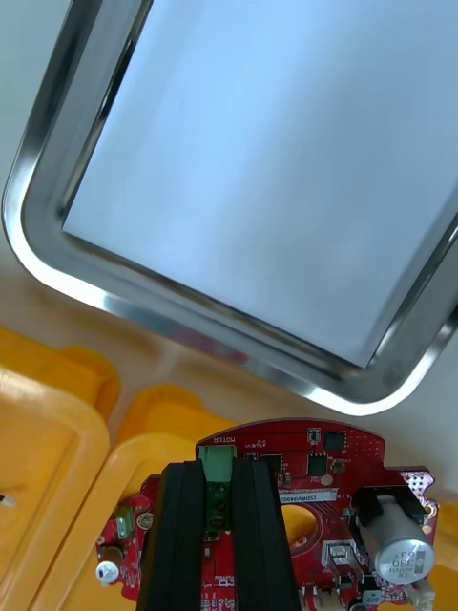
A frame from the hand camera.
### Order the surface at [109, 451] and the surface at [193, 410] by distance to the camera: which is closest?
the surface at [109, 451]

### Assess if the surface at [440, 486] is at a larger distance from the camera than the surface at [156, 247]. (Y/N)
Y

### From where this photo was taken, how far away is the surface at [223, 102]? (in centimeters) Spell it out.
twenty centimetres

### 10 centimetres — is the surface at [156, 185] closer than that to the camera? (Y/N)
N

### So how far away from us is the surface at [132, 215] in this picture? (in centimeters) Spell it out.
twenty-two centimetres

### Work out how far the surface at [193, 410] is from the surface at [223, 102]. (in centimeters) Spell it out.
eighteen centimetres

